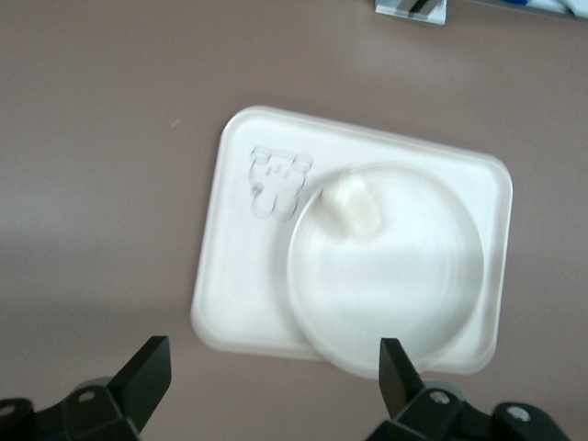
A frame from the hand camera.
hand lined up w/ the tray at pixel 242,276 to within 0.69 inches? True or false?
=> false
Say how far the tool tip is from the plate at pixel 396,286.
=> 22.4 centimeters
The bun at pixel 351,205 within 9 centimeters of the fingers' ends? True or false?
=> false
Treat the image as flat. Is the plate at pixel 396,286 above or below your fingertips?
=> above
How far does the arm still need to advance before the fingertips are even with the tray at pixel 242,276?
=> 16.9 centimeters
